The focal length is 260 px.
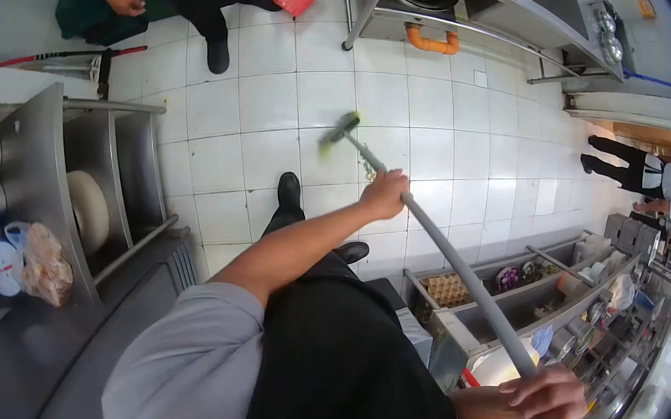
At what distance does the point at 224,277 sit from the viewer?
375mm

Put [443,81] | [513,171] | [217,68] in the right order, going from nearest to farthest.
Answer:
[217,68] < [443,81] < [513,171]

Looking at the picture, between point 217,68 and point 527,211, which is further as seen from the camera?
point 527,211

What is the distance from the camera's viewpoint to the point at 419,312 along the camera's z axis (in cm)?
140.3

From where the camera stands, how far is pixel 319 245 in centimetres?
44.0

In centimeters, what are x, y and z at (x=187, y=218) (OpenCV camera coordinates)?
(-85.6, 5.0, 135.8)

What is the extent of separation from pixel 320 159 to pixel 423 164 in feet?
2.008

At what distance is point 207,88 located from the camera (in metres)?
1.171

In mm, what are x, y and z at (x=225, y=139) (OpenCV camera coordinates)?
(-581, -374, 1284)

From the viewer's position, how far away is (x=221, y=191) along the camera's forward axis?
4.410 feet

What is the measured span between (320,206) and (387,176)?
0.774 metres

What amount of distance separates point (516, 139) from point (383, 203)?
5.465ft

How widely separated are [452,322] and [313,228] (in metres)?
0.944

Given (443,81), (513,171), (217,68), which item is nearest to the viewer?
(217,68)

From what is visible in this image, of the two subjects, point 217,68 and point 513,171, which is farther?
point 513,171

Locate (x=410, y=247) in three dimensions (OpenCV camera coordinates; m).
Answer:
(0.478, 0.239, 1.633)

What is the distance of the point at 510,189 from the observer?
5.334 feet

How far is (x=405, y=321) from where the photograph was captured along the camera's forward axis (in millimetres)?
1146

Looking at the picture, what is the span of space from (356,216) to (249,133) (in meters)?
1.019

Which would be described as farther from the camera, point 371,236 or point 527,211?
point 527,211

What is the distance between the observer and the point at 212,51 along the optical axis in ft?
3.615

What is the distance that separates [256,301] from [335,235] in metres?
0.207

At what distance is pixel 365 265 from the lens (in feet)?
5.161
